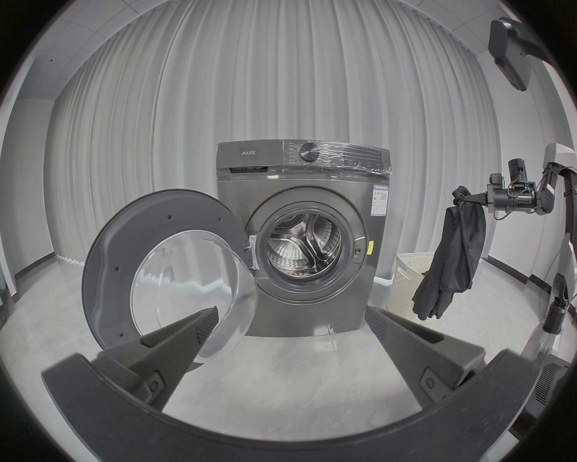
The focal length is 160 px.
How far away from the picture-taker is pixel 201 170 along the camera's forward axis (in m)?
0.84

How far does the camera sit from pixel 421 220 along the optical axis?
96.2 centimetres

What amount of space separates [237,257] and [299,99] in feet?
3.44

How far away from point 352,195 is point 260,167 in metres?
0.32

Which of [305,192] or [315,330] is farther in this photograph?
[315,330]

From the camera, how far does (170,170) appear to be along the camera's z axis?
0.82 m

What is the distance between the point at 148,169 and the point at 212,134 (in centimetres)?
52.3

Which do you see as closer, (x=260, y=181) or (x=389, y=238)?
(x=260, y=181)

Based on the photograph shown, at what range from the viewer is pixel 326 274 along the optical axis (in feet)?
2.12

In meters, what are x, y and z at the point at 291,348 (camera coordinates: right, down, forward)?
(0.017, 0.562, 0.643)

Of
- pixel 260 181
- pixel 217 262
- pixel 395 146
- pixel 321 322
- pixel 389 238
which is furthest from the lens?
pixel 389 238

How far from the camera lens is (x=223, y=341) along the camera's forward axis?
351 millimetres

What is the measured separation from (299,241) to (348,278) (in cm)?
35.4

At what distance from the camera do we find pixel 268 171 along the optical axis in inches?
18.75

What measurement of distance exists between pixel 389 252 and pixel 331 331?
2.483 ft

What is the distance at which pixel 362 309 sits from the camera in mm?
655

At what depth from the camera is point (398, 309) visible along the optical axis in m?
0.72

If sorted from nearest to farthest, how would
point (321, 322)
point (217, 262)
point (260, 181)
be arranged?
point (217, 262) → point (260, 181) → point (321, 322)

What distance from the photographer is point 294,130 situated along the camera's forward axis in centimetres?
90.3

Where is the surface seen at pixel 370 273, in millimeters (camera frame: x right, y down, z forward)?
(347, 179, 600)

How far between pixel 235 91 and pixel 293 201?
86.2cm

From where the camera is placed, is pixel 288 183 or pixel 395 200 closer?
pixel 288 183

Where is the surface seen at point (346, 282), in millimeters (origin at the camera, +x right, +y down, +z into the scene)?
(243, 215, 610)
